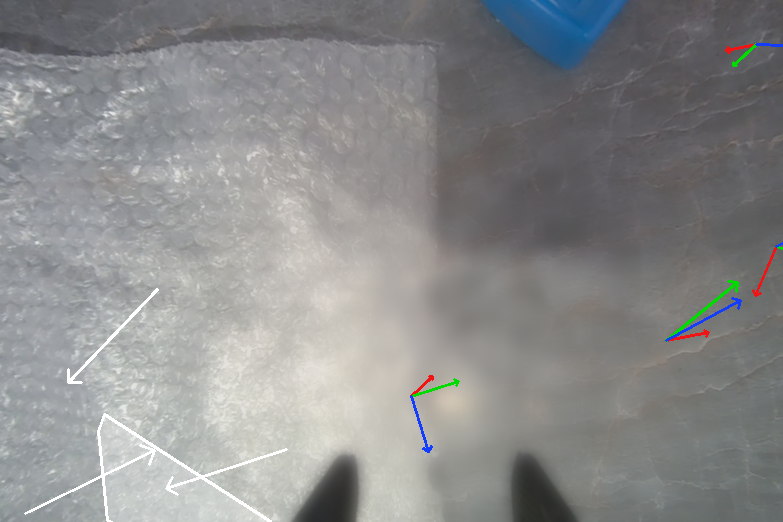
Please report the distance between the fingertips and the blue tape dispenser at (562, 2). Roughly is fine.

6 in

